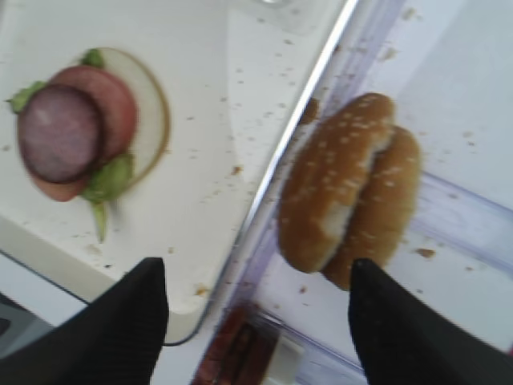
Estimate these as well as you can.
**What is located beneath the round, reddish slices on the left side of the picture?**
Green leafy pieces and a pale round base are beneath the slices.

**What vertical offset, in the gripper frame, lies between the point located at (348,192) and the gripper's approach axis, in millimeters?**
up: 17

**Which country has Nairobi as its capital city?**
Nairobi is the capital city of Kenya.

**How much further along its pointing direction must the tool tip go to reach the level of the point located at (348,192), in millimeters?**
34

**In this wrist-cam shot, is the point located at (348,192) on the left or the right side of the fingers?**
right

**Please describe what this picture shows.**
The picture shows a stack of sandwich ingredients on a white tray beside a container holding brown bread-like pieces, with two dark gripper fingers at the lower edge.

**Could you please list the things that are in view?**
Reddish round slices, green leafy pieces, a pale round base, brown bread-like pieces, a white tray, other containers and gripper fingers.

